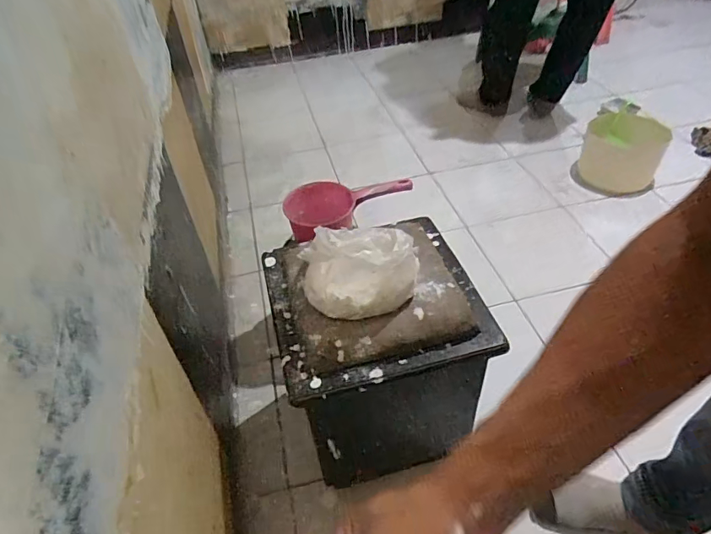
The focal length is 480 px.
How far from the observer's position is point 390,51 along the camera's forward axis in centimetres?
209.4

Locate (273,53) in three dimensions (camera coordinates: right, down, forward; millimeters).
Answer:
(-382, -988, 2208)

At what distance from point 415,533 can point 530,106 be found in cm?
185.8

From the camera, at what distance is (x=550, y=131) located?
74.90 inches

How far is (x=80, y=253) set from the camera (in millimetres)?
402

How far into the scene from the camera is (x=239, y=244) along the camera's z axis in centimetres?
133.7

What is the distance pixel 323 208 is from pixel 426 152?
2.466 ft

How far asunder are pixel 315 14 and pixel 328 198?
1.581 metres

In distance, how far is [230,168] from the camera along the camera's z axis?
1.602 meters

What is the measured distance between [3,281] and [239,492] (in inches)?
27.19

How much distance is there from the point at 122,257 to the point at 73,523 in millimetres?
267

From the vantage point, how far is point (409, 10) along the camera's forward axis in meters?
2.414

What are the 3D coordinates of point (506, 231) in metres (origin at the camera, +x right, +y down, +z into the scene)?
(0.428, -0.102, 1.353)

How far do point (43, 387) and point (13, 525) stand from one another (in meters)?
0.081

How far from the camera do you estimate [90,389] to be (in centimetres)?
36.3

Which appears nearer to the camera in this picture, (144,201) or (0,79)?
(0,79)

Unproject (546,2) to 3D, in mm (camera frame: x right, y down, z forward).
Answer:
(669, -926, 1667)

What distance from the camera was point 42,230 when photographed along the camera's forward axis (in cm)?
35.4

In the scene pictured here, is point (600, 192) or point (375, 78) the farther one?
point (375, 78)

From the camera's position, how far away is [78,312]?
0.370 meters

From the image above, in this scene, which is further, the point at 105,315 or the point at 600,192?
the point at 600,192

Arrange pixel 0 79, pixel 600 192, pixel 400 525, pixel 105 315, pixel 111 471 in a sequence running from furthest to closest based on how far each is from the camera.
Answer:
pixel 600 192, pixel 105 315, pixel 111 471, pixel 0 79, pixel 400 525

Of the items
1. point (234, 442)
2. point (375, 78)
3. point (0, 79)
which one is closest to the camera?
point (0, 79)
